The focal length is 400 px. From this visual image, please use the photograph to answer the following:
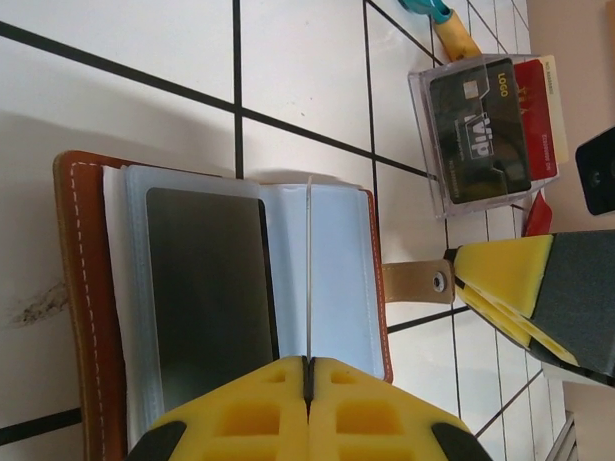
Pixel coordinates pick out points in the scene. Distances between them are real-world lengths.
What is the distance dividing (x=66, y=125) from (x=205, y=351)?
0.075 metres

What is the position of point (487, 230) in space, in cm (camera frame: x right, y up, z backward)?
(17.1, 0.0, -37.7)

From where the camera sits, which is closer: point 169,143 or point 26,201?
point 26,201

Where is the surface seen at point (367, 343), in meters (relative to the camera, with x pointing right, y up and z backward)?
(0.029, -0.054, -0.188)

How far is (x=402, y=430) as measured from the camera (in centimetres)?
6.7

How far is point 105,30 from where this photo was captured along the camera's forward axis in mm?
119

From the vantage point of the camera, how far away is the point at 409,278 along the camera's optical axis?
0.209m

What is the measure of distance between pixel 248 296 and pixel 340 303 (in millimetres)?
55

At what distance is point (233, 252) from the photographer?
129 mm

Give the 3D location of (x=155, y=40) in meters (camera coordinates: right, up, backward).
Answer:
(-0.051, 0.064, -0.131)

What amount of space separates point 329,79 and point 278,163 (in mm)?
64

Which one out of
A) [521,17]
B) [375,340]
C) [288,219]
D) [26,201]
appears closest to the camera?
[26,201]

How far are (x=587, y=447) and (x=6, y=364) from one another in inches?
30.53

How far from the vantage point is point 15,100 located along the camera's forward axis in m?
0.100

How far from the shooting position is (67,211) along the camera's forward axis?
0.307 ft

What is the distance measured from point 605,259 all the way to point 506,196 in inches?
5.06

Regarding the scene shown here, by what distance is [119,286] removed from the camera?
0.328 feet

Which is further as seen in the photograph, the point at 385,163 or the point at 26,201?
the point at 385,163

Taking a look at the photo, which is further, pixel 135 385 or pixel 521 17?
pixel 521 17

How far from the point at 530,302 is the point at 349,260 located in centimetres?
7.6

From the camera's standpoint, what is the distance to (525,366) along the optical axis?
43.4 cm

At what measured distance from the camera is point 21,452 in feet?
0.307

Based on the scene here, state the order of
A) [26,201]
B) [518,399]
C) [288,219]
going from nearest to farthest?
[26,201], [288,219], [518,399]
